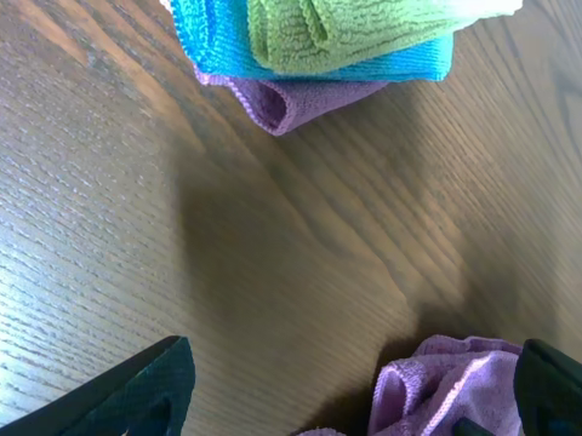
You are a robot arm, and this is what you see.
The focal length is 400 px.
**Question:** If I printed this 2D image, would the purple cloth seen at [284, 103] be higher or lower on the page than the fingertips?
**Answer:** Higher

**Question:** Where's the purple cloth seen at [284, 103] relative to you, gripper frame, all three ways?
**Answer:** Left 3.2 centimeters; up 3.8 centimeters; forward 13.0 centimeters

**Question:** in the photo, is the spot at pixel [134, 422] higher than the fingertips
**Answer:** No

